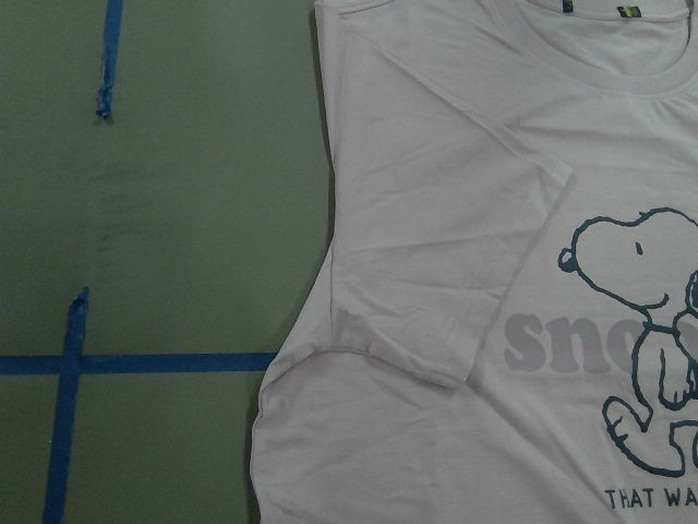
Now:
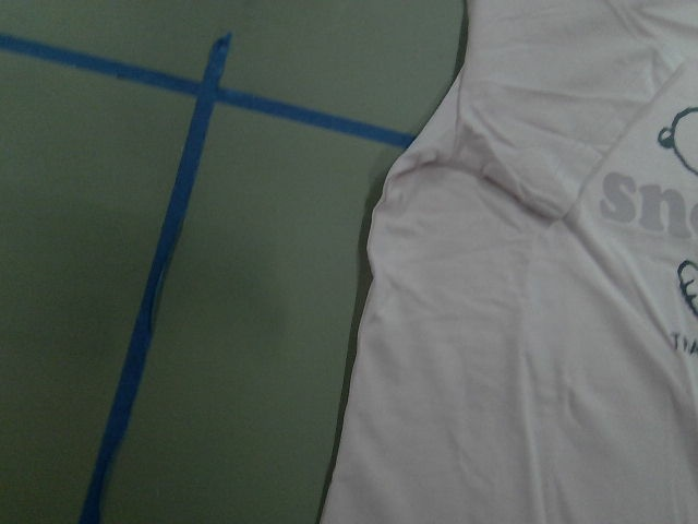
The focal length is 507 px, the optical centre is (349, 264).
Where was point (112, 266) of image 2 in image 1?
out of view
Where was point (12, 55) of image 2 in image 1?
out of view
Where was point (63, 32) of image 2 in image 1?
out of view
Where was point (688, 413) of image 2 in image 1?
out of view
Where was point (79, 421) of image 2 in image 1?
out of view
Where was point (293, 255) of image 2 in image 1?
out of view
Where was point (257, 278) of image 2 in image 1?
out of view
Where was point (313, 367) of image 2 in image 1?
out of view
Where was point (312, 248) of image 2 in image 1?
out of view
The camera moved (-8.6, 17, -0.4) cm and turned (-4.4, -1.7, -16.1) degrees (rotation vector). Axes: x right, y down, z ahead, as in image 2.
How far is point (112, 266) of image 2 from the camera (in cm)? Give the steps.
Match in image 1: out of view, so can't triangulate
Depth: about 25.2 cm
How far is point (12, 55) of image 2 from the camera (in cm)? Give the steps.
Match in image 1: out of view, so can't triangulate
Depth: about 26.0 cm
